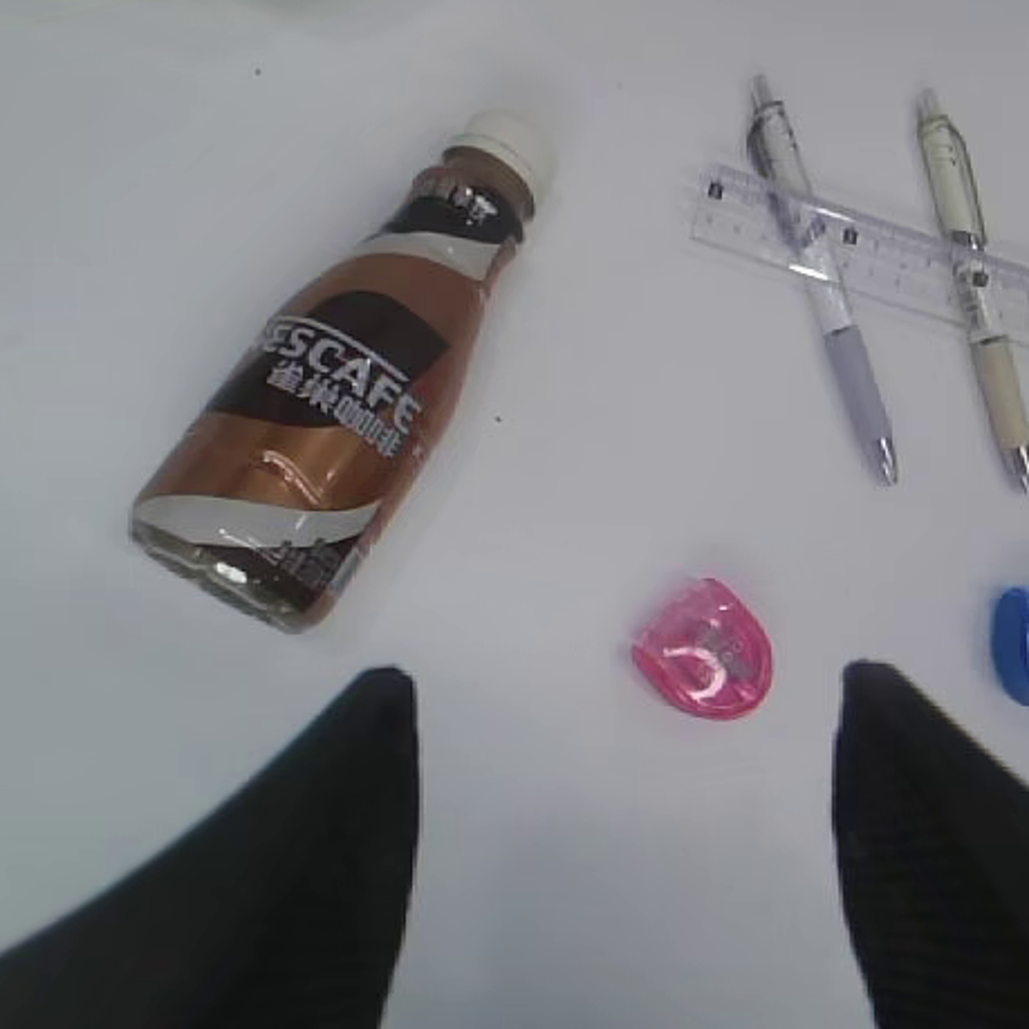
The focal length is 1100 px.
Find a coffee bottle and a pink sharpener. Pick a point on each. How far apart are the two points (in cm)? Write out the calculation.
Coffee bottle: pixel (350, 391), depth ≈ 28.6 cm
Pink sharpener: pixel (702, 649), depth ≈ 34.1 cm
Offset in the image plane ≈ 12.3 cm
Depth offset = 34.1 - 28.6 = 5.5 cm
Straight-line distance = √(offset in the image plane² + depth offset²) = √(12.3² + 5.5²) = 13.5 cm
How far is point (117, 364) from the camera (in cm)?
33.0
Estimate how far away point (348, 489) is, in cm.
28.5
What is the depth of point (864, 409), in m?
0.374
